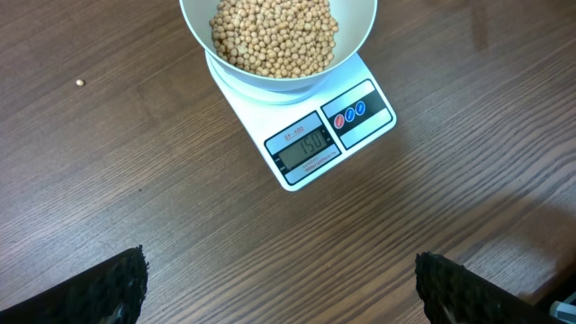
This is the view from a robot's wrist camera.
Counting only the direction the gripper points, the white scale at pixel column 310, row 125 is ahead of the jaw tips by 9 in.
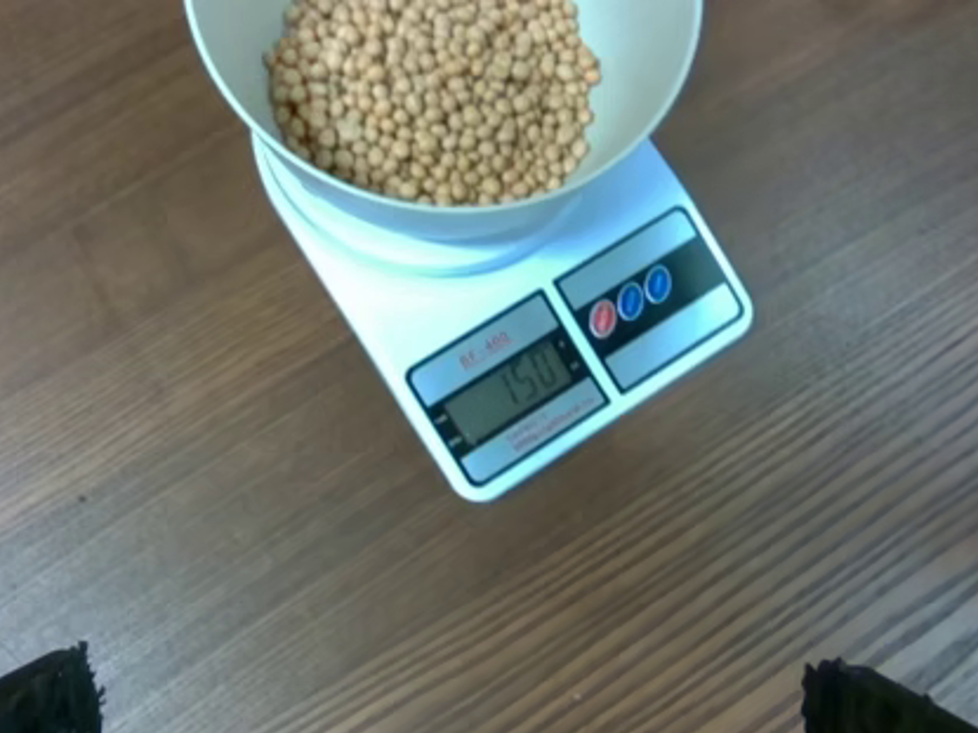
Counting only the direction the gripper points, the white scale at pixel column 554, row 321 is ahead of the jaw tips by 9 in.
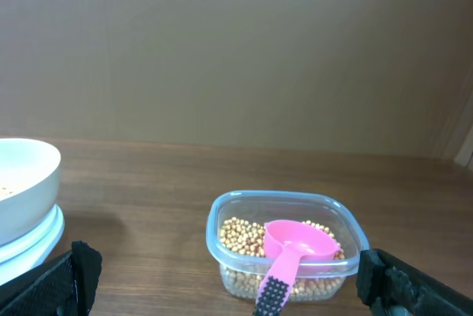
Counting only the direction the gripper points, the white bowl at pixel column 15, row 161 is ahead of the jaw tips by 10 in.
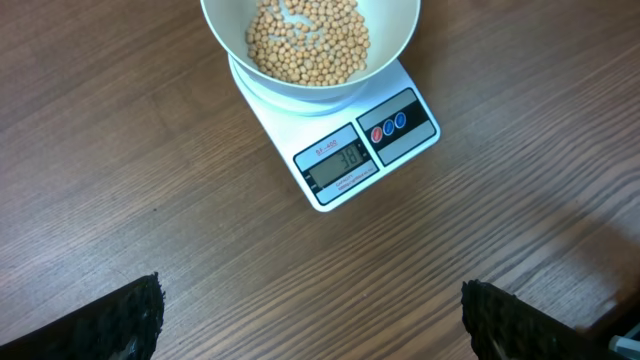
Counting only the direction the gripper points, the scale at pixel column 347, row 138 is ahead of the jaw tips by 9 in.
